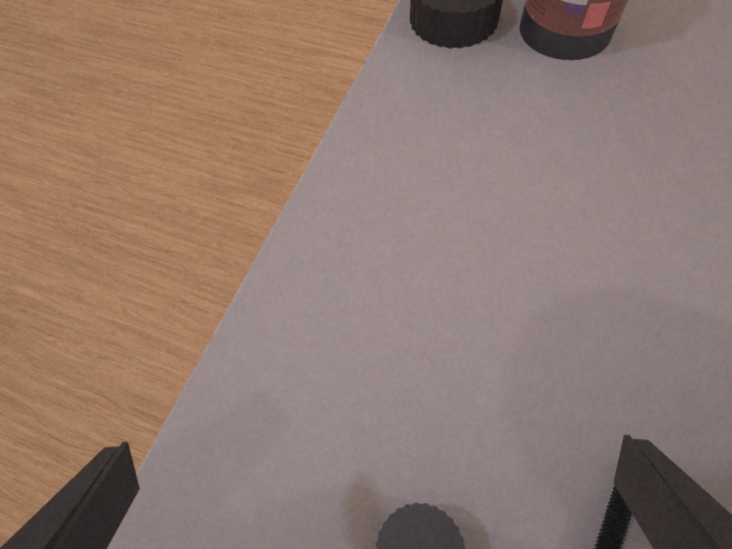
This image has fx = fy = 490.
Looking at the image, is the bolt situated on the gripper's left or right?
right
Looking at the image, is the cap @ (454,20) situated on the gripper's left or right?
right
Looking at the image, is the surface at (244,298) situated on the gripper's left or right?
left
Looking at the image, is the surface at (559,251) situated on the gripper's left or right?
right
Looking at the image, is the surface at (574,286) situated on the gripper's left or right?
right
